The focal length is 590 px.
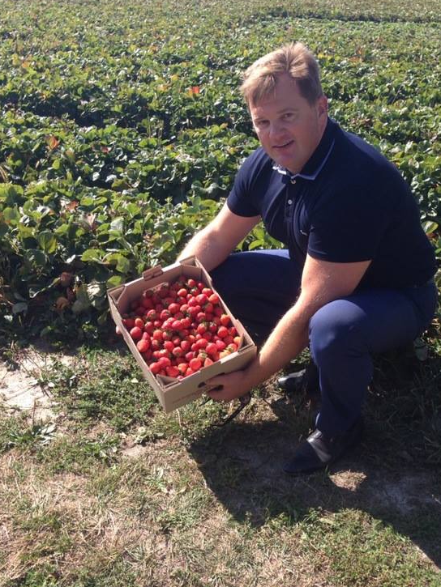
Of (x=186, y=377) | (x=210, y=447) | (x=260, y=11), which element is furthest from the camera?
(x=260, y=11)

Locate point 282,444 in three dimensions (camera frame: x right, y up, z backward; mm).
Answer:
(365, -887, -3455)

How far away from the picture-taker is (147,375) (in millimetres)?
2995

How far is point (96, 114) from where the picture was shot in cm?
872

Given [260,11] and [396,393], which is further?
[260,11]

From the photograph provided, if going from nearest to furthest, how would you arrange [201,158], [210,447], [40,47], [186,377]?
1. [186,377]
2. [210,447]
3. [201,158]
4. [40,47]

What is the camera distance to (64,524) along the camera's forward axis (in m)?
2.95

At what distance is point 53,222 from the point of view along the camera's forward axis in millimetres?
4959

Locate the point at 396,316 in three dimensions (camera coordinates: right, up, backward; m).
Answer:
(0.93, -0.12, -3.12)

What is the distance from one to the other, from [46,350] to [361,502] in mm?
2412

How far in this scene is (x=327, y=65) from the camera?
11.6 metres

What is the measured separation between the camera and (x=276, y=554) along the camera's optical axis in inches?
111

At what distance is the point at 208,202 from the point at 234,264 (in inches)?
54.7

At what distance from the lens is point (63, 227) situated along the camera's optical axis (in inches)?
184

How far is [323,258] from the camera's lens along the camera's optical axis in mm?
2935

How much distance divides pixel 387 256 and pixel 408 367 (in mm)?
1004

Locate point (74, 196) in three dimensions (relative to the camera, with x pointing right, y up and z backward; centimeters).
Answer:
(-134, 89, -547)

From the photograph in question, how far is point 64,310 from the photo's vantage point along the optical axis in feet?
14.8

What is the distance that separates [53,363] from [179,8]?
2161 cm

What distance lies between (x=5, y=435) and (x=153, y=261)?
1.61 m

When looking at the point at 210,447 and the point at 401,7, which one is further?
the point at 401,7

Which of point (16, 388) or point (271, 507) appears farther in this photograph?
point (16, 388)

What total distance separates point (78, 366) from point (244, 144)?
3620mm
